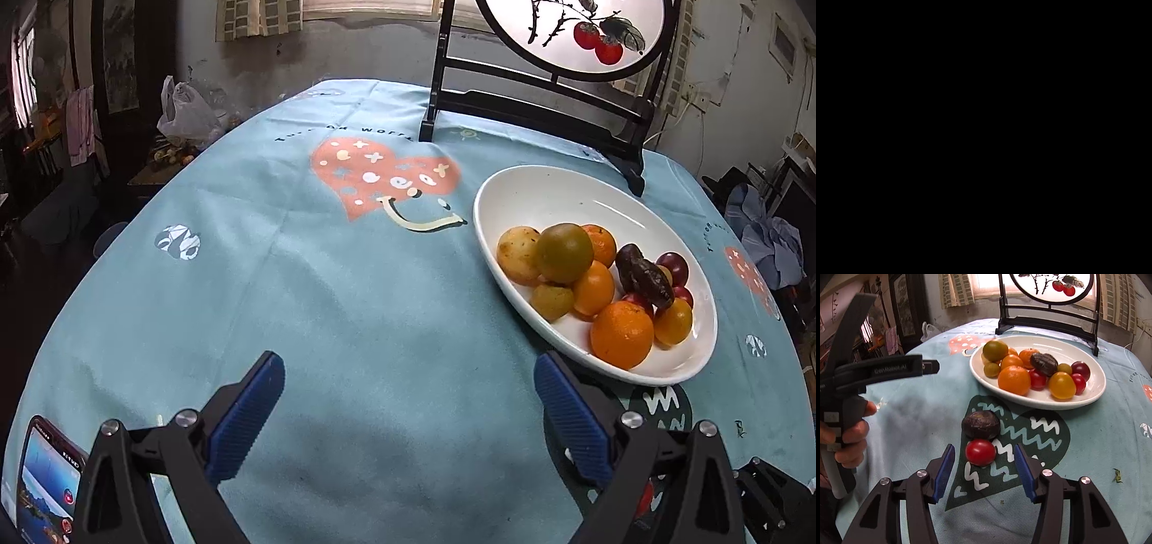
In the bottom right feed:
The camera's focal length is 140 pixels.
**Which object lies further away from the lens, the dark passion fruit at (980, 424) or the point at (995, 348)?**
The point at (995, 348)

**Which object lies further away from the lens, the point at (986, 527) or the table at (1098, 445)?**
The table at (1098, 445)

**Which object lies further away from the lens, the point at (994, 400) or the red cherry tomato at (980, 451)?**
The point at (994, 400)

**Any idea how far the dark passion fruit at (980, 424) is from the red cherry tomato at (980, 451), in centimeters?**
About 2.9 cm

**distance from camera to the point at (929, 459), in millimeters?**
About 146 mm

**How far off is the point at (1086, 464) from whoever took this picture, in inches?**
About 4.5 in

